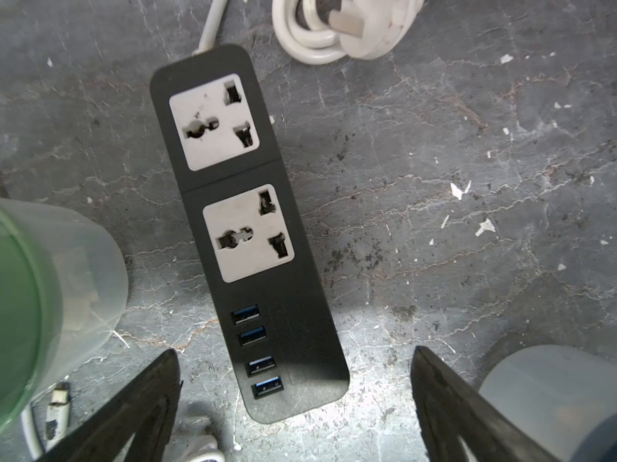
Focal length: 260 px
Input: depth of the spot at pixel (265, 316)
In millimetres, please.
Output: ~113 millimetres
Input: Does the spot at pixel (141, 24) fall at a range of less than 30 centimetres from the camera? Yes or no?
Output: yes
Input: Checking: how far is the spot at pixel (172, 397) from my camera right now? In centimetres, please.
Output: ~9.1 centimetres
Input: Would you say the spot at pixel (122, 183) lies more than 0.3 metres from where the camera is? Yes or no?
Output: no
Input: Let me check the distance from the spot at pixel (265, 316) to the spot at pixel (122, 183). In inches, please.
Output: ~4.3 inches
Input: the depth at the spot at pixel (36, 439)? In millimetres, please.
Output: ~141 millimetres
